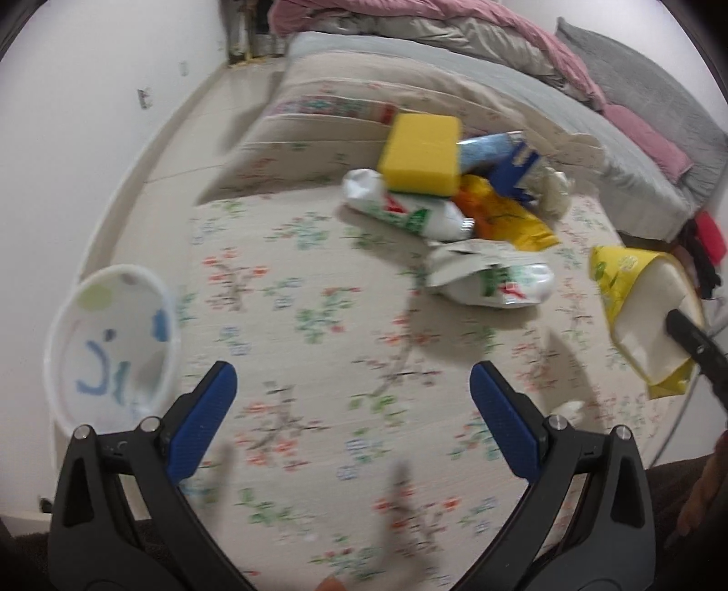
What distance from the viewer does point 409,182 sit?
0.205 meters

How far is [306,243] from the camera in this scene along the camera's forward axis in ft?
0.758

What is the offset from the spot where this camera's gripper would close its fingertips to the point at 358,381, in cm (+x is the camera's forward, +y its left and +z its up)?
(4.3, -0.5, -2.7)

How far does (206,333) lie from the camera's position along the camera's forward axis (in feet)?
0.587

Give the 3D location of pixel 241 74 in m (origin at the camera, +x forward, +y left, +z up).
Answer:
(1.549, 0.836, 1.607)

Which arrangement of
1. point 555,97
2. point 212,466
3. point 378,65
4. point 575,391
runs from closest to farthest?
point 212,466
point 575,391
point 378,65
point 555,97

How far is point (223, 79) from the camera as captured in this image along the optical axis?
1.488m

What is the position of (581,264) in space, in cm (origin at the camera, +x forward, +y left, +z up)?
(25.6, -27.9, 2.7)

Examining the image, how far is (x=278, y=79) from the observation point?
142.3 cm

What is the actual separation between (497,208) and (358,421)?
0.745ft

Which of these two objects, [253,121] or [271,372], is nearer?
[271,372]

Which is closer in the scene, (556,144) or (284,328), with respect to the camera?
(284,328)

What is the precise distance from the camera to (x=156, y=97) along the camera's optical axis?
2.464 ft

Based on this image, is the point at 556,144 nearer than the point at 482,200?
No

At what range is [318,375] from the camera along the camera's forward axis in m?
0.173

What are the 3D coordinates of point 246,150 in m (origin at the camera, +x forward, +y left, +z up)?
(0.234, 0.102, 0.131)

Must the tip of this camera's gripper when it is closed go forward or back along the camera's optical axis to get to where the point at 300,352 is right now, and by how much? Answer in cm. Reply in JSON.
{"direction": "forward", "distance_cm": 5.0}

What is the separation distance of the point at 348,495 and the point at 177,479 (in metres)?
0.117

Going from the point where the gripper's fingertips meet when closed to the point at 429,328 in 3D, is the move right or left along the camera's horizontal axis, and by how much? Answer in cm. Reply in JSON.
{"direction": "right", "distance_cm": 5.7}

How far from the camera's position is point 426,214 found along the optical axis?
0.713ft

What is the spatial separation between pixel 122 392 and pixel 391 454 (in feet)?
1.203

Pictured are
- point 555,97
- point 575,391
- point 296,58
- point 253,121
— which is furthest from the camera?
point 253,121

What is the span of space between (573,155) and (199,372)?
21.66 inches

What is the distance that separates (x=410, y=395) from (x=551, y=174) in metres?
0.272

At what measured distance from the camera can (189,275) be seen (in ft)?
0.666

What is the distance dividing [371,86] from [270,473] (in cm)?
32.7

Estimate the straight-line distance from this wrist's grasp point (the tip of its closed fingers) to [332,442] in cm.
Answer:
6.4
